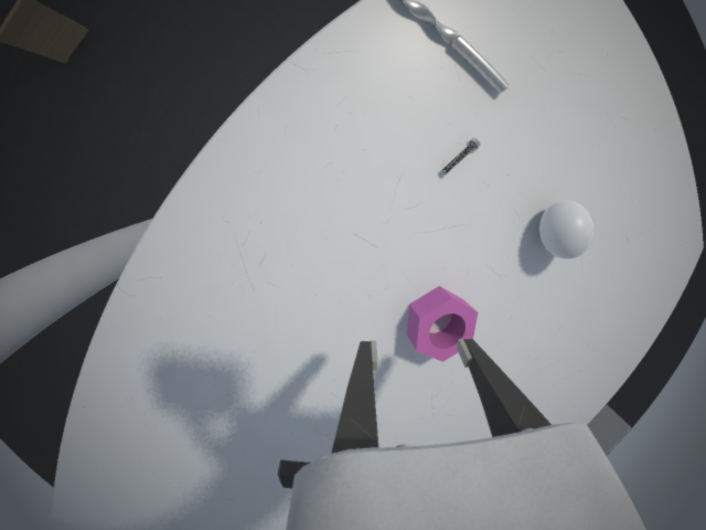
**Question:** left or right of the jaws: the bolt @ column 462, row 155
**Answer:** Pretty sure it's right.

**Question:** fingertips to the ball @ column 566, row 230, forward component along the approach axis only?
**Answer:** About 0.038 meters, forward only.

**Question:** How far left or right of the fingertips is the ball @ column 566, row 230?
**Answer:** Roughly 0.099 meters right for the ball @ column 566, row 230.

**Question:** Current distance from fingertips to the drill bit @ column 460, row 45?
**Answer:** About 0.166 meters straight-line.

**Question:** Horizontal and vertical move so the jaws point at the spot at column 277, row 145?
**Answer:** That's 0.071 meters left and 0.087 meters up.

